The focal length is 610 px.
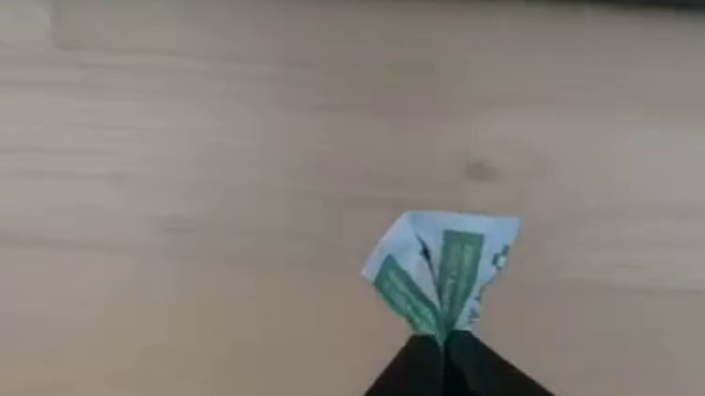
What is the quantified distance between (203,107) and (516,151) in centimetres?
8.0

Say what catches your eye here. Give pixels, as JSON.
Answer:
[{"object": "green-printed strip packet", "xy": [443, 271]}]

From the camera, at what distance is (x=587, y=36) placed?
0.149 meters

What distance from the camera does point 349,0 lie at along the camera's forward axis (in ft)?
0.497

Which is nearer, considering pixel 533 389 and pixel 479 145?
pixel 533 389

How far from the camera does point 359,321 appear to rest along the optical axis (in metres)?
0.163

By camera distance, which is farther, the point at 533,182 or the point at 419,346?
the point at 533,182

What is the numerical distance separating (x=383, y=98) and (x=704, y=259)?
0.096 meters

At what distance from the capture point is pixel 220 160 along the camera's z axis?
0.520 ft

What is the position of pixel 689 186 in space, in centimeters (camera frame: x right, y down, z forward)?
(8.8, -0.3, 15.5)

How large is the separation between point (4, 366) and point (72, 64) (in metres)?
0.085

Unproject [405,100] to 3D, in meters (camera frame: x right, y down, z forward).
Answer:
(0.014, -0.024, 0.154)

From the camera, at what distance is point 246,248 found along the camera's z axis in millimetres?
162

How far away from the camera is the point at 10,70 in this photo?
0.508ft

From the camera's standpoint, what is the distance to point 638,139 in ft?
0.503

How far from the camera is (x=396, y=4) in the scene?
151 millimetres

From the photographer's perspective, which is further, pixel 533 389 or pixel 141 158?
pixel 141 158
